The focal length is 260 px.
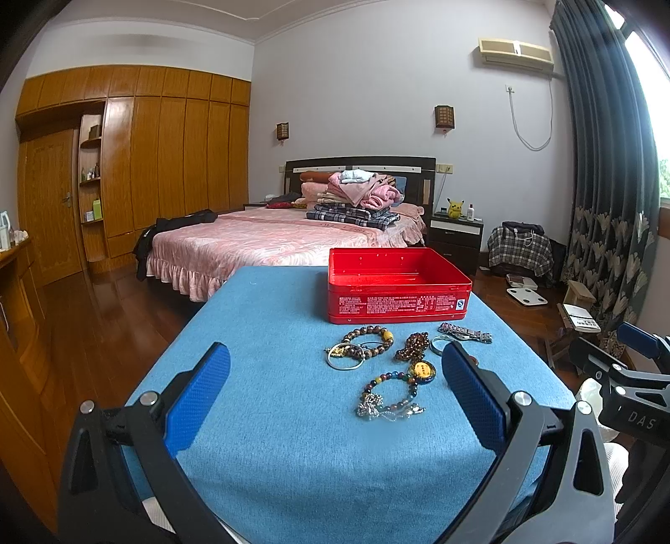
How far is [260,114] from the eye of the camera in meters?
3.195

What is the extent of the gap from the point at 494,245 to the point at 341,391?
2.218m

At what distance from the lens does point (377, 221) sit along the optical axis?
1560 millimetres

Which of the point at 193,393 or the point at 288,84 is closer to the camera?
the point at 193,393

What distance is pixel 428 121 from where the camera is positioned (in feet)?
7.060

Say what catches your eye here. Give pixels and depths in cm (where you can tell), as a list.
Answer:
- bed (269, 243)
- blue-clothed table (272, 439): 20.0 cm
- open red tin box (397, 291): 38.4 cm
- yellow pendant (422, 370): 28.4 cm
- multicoloured bead bracelet (392, 395)

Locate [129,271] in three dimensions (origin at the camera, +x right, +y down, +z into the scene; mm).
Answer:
(-2378, -35, 2241)

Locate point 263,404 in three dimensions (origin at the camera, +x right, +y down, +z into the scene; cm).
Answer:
(-7.8, 13.8, 24.1)

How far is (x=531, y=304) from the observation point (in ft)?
4.800

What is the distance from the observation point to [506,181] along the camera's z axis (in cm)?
195.2

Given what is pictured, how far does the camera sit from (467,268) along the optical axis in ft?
6.678

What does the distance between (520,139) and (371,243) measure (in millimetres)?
1926

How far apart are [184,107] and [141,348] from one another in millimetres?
2994

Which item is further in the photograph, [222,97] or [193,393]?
[222,97]

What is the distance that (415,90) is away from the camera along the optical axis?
208.9 centimetres

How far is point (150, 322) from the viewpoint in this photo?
1382 mm

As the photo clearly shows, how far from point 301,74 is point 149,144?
2.146 m

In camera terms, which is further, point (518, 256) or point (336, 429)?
point (518, 256)
